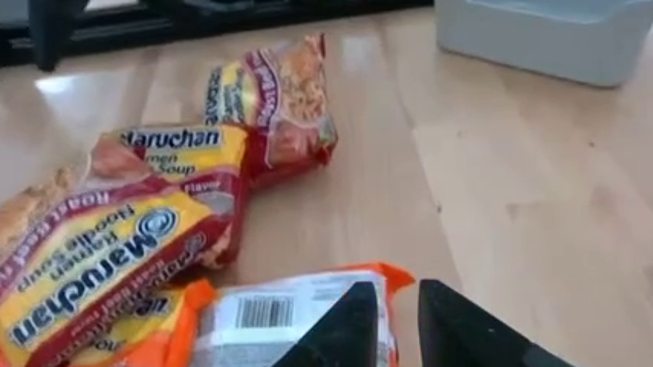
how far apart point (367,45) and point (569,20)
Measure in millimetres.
193
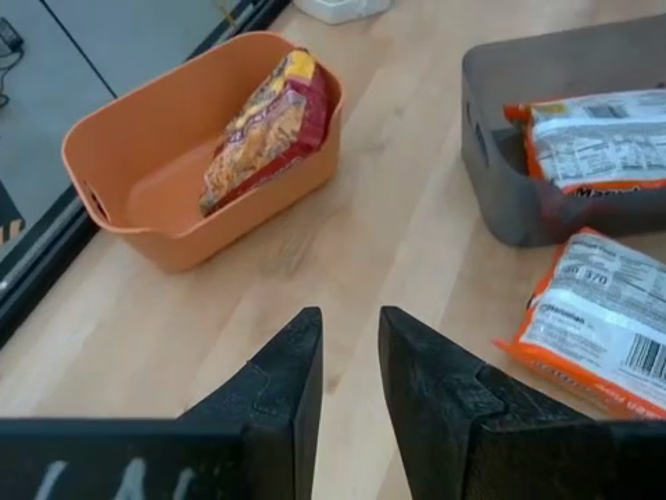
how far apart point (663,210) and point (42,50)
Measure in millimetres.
2698
